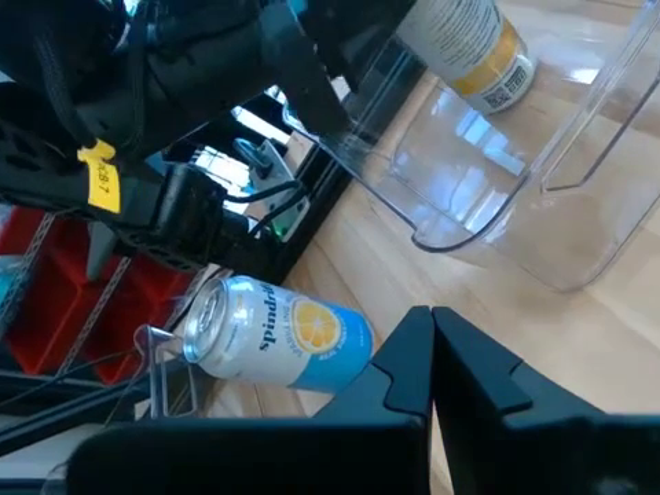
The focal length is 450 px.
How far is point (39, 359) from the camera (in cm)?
216.7
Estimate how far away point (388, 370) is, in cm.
7.1
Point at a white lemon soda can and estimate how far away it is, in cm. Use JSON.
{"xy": [267, 336], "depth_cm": 27.5}
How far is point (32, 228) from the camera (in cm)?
185.5
